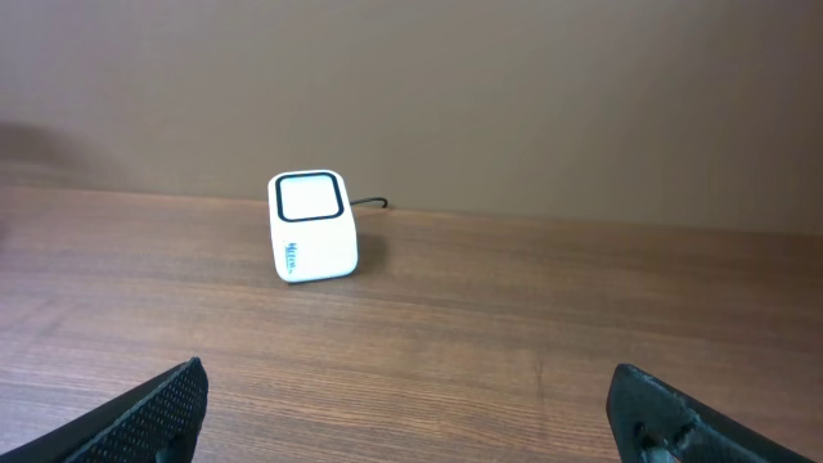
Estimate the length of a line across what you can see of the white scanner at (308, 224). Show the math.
Real size ≈ 8.7 cm
Edge pixels: (271, 230), (353, 219)
Apparent size = √((353 - 271)² + (230 - 219)²) = 83 px
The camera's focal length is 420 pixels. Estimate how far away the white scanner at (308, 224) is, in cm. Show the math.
Depth = focal length · real size / apparent size = 420 · 8.7 / 83 = 44.0 cm
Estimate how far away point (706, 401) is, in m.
0.317
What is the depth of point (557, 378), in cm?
33.8
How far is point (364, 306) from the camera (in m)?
0.422
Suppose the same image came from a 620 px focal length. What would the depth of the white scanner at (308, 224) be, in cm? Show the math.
Depth = focal length · real size / apparent size = 620 · 8.7 / 83 = 65.0 cm
